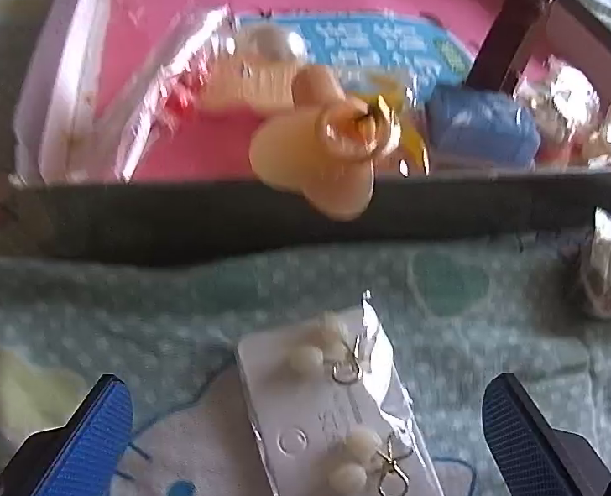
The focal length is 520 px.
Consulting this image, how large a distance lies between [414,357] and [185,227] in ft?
0.248

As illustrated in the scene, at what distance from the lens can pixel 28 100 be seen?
0.138 metres

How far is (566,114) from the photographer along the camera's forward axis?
8.03 inches

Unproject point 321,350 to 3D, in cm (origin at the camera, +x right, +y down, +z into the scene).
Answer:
(0.4, 2.7, 13.4)

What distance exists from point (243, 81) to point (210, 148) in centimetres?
2.7

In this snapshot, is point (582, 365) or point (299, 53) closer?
point (582, 365)

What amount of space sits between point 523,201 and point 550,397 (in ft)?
0.216

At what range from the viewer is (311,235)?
15.0cm

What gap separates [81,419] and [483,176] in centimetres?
12.4

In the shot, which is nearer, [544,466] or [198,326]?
[544,466]

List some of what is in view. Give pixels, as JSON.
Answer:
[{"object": "peach spiral bracelet", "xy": [313, 136]}, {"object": "dark shallow box", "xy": [372, 211]}]

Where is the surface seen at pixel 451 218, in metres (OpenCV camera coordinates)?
(0.047, -0.009, 0.160)

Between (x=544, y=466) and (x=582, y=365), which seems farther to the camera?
(x=582, y=365)

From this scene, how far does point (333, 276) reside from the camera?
5.97 inches

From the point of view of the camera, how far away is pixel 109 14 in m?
0.240

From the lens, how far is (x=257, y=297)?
0.479 ft

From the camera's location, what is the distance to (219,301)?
0.144 metres

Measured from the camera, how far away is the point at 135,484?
11.7 centimetres
